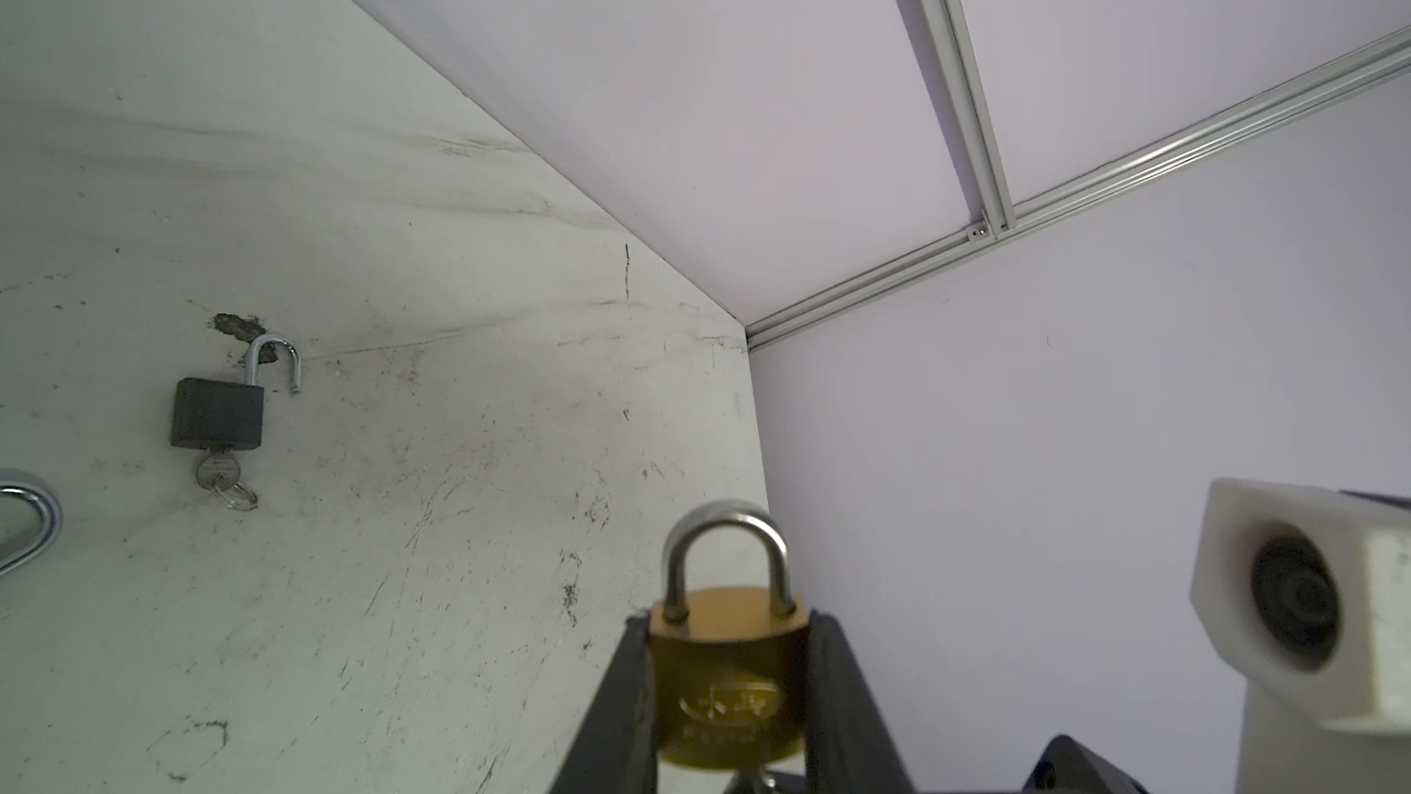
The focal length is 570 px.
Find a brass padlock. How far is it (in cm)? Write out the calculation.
Position in the image: (724, 635)
Edges: (649, 633), (806, 636)
Size in pixels = √((806 - 649)² + (636 - 633)²) = 157 px
Physical size ≈ 2.4 cm
Depth = focal length × physical size / size in pixels = 570 × 2.4 / 157 = 8.7 cm
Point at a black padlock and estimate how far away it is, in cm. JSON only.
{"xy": [216, 409], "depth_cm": 26.6}
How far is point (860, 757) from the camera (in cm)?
6.4
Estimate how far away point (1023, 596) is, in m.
0.64
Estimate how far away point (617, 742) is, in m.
0.07
